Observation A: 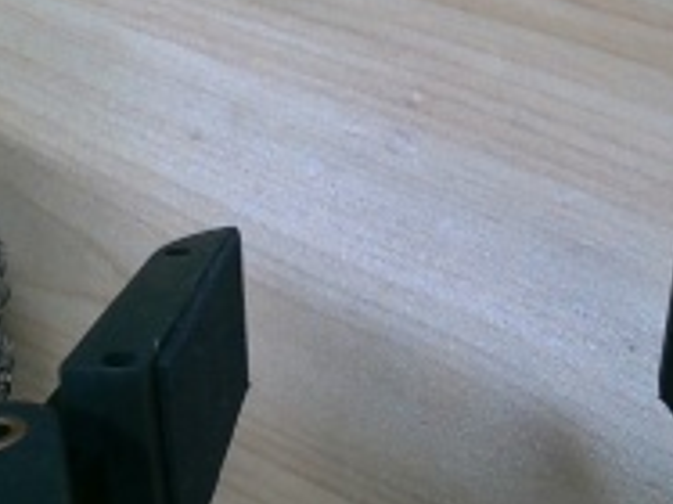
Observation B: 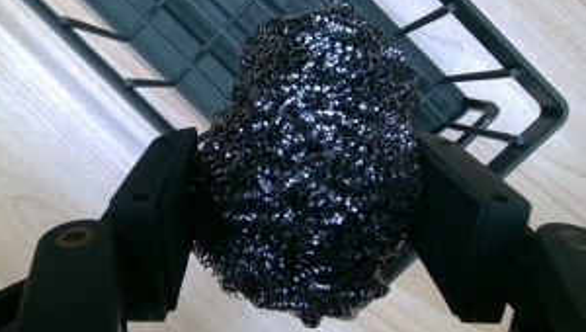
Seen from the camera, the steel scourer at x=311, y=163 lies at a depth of three inches.
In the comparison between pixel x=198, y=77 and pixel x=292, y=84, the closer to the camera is pixel x=292, y=84.
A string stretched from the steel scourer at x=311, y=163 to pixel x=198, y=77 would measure six inches.
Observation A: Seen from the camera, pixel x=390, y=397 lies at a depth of five inches.
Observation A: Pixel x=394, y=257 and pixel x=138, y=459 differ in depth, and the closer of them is pixel x=138, y=459.
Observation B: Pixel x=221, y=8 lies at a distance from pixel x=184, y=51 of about one inch.
